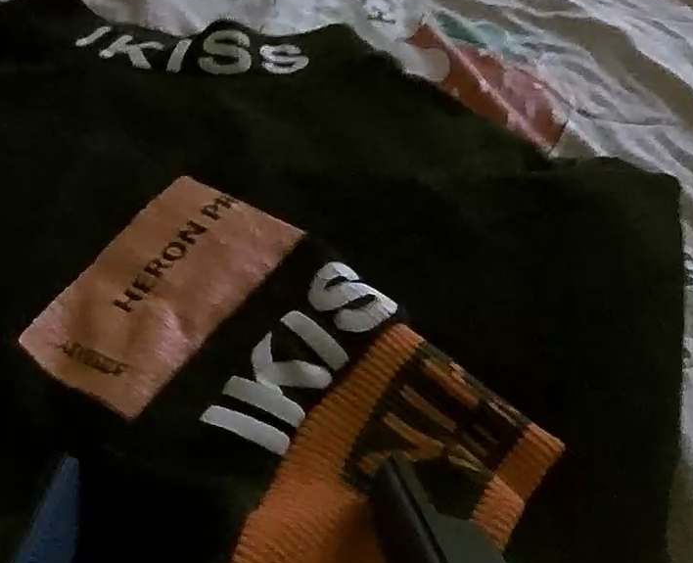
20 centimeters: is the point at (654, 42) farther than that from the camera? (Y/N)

Y.

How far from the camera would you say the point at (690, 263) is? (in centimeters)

Roughly 19.5 centimeters from the viewpoint.

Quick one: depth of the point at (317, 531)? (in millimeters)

104 millimeters.

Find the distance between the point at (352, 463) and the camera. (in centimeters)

It's about 11.8 centimeters away.

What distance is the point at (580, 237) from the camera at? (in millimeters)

Approximately 168 millimeters.

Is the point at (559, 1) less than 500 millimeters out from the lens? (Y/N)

Y.

